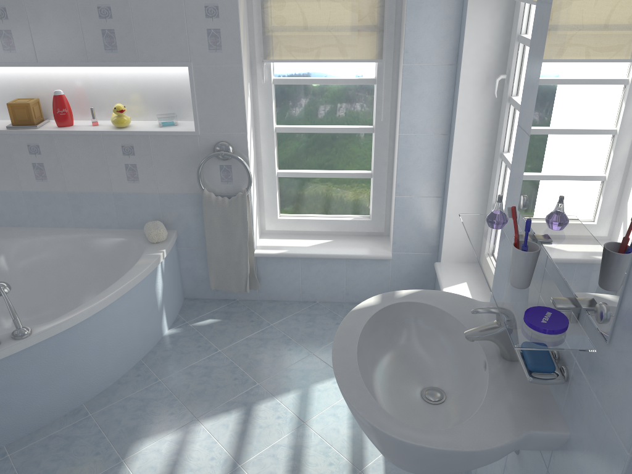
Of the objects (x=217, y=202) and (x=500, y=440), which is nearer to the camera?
(x=500, y=440)

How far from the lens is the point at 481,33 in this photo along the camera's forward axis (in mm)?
2395

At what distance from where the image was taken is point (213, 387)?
2.55 metres

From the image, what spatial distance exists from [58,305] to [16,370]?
87 centimetres

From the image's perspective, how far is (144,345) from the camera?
9.01 feet

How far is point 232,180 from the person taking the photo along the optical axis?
2.88 metres

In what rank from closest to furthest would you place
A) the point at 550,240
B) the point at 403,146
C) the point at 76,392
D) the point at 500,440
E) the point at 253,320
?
the point at 500,440 → the point at 550,240 → the point at 76,392 → the point at 403,146 → the point at 253,320

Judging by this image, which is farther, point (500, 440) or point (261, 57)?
point (261, 57)

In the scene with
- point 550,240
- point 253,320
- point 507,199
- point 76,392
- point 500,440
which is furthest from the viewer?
point 253,320

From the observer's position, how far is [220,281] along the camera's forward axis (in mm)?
3097

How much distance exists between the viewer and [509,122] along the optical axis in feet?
7.93

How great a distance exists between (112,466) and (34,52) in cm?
195

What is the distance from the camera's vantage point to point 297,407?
2.43 meters

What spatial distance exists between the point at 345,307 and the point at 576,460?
2015 millimetres

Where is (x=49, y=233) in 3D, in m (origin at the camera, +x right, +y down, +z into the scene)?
(-1.47, -0.02, 3.02)

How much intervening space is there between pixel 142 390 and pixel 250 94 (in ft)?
5.10

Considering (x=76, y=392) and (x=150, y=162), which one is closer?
(x=76, y=392)

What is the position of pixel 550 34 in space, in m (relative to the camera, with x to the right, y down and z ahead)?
(0.57, -0.49, 1.33)

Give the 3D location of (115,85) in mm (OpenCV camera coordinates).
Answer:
(-1058, -801, 2892)

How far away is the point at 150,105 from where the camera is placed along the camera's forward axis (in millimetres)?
2929

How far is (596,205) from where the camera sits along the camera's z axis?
107cm

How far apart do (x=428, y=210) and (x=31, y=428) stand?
2107mm

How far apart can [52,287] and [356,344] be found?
85.3 inches
